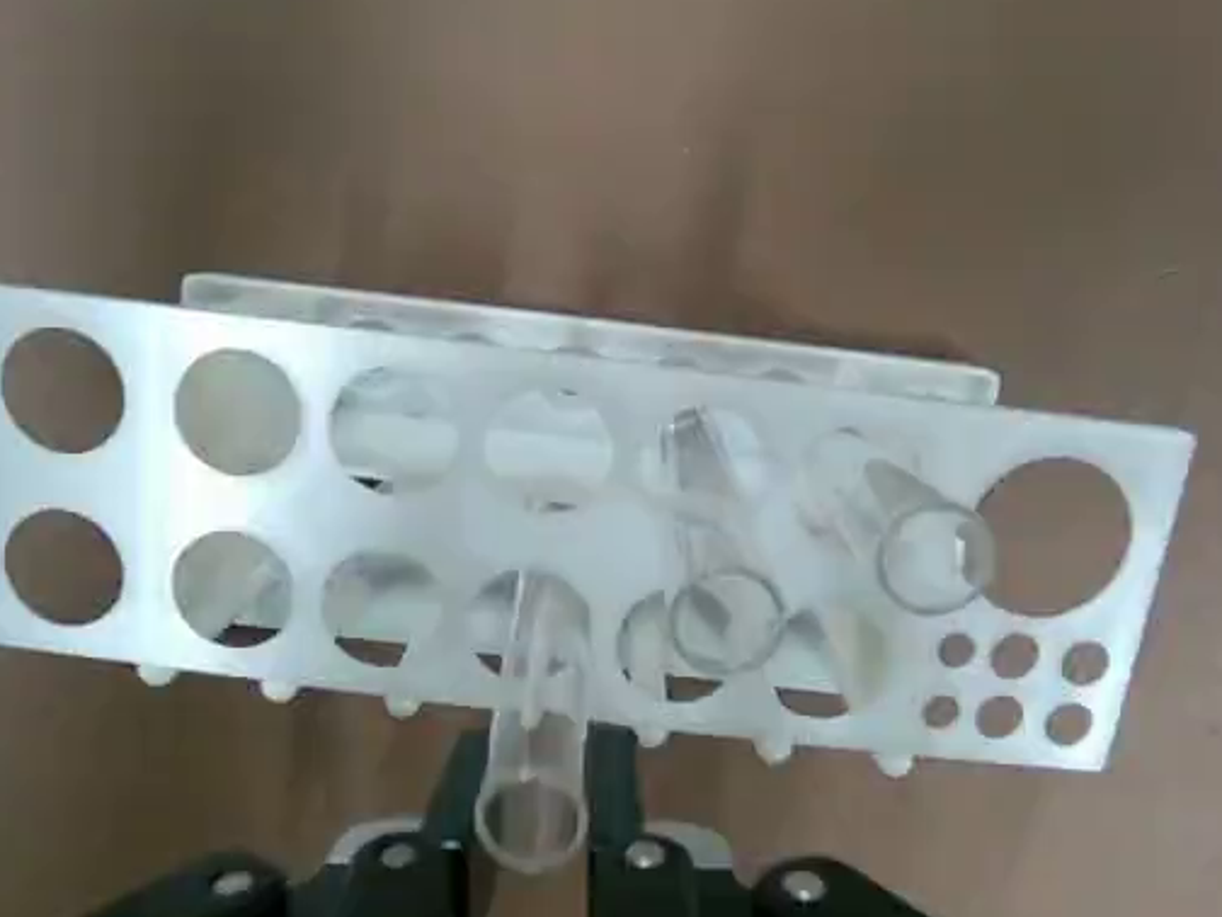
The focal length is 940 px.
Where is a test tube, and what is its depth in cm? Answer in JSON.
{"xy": [927, 542], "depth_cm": 16.1}
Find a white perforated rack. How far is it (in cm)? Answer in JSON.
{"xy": [464, 530], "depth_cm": 16.9}
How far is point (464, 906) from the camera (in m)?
0.120
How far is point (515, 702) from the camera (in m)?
0.152
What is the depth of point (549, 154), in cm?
24.6
